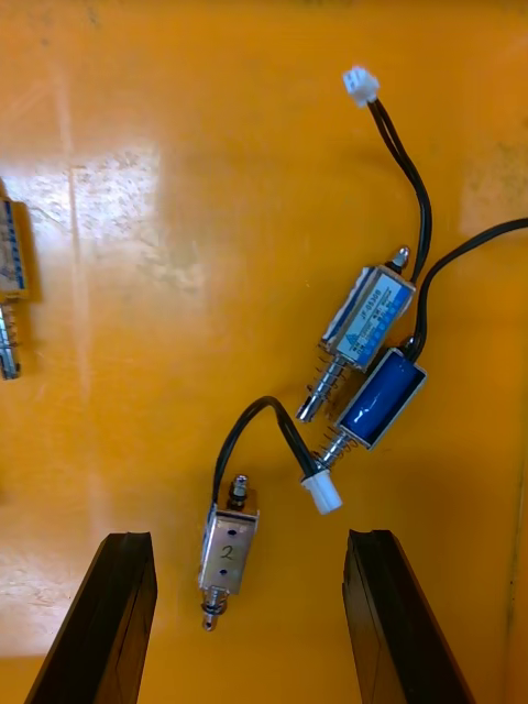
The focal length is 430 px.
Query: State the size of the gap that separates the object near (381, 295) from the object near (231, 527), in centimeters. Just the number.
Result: 2.5
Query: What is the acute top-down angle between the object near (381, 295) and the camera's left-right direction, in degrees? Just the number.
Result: 59
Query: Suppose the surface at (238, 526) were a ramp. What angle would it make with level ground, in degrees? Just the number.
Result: 5
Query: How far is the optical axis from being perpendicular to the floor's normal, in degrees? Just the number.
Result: 78
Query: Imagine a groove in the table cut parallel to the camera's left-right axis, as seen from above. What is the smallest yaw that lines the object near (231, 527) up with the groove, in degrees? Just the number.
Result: 77
